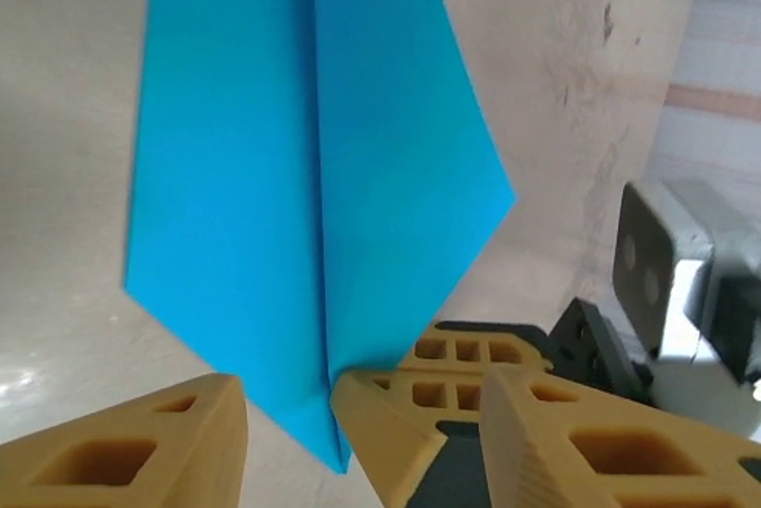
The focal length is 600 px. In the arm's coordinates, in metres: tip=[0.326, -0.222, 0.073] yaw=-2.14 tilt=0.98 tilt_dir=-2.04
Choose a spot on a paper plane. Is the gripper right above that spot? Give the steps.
Paper plane: pixel (267, 134)
Where the gripper would land: (131, 284)
Gap right in the image ≈ 0.042 m
Gap up in the image ≈ 0.022 m
Image right, in the arm's axes = (cos(yaw), sin(yaw)) = (cos(-2.14), sin(-2.14)) = (-0.539, -0.842)
Image up, in the arm's axes = (-sin(yaw), cos(yaw)) = (0.842, -0.539)
Move = gap right × image right + gap up × image up = 0.042 × (-0.539, -0.842) + 0.022 × (0.842, -0.539) = (-0.004, -0.047) m
Target = tip + move = (0.326, -0.222) + (-0.004, -0.047) = (0.322, -0.269) m
Distance to move = √((-0.004)² + (-0.047)²) = 0.047 m
Lined up (within 0.02 m)? 0.047 ≥ 0.02, so no
